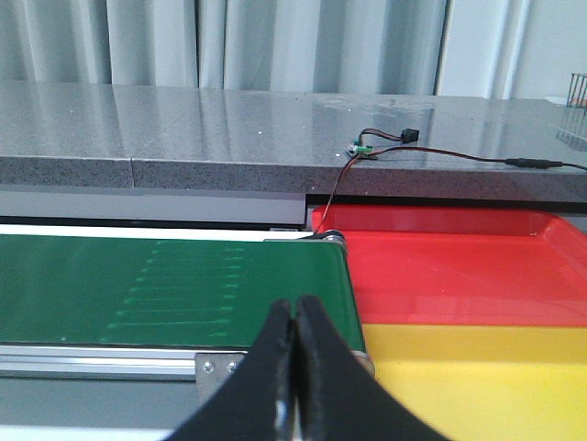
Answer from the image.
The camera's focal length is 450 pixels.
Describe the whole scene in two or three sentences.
A flat green surface with metal edging sits on the left, next to a red tray with a yellow area in front of it on the right. Behind them is a speckled grey counter with a thin dark cable lying on it, and a pale curtain-like backdrop. A dark, blurry shape, probably part of the gripper, reaches up from the bottom edge.
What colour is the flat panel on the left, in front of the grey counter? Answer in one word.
Green
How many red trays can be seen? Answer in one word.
One
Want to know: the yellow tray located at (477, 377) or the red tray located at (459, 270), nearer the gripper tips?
The yellow tray.
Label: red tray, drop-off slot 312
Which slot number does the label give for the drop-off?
Slot 312
